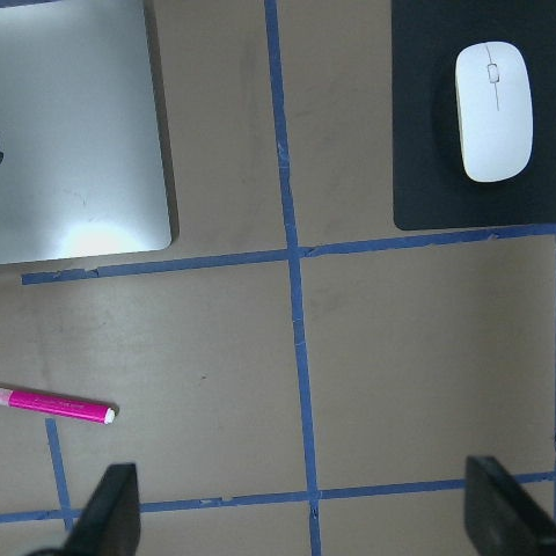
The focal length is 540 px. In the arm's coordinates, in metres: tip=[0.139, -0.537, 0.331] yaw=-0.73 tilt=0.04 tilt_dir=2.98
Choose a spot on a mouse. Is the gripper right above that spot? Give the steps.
Mouse: pixel (491, 75)
Where the gripper would land: (286, 298)
Gap right in the picture ~ 0.168 m
Gap up in the picture ~ 0.187 m
Picture right, in the arm's axes = (cos(yaw), sin(yaw)) = (cos(-0.73), sin(-0.73)) = (0.745, -0.667)
Picture up, in the arm's axes = (-sin(yaw), cos(yaw)) = (0.667, 0.745)
Move = gap right * picture right + gap up * picture up = 0.168 * (0.745, -0.667) + 0.187 * (0.667, 0.745) = (0.250, 0.027) m
Goal = tip + move = (0.139, -0.537) + (0.250, 0.027) = (0.389, -0.510) m
Length of the move = sqrt(0.250**2 + 0.027**2) = 0.251 m
Lined up (within 0.02 m)? 0.251 >= 0.02, so no
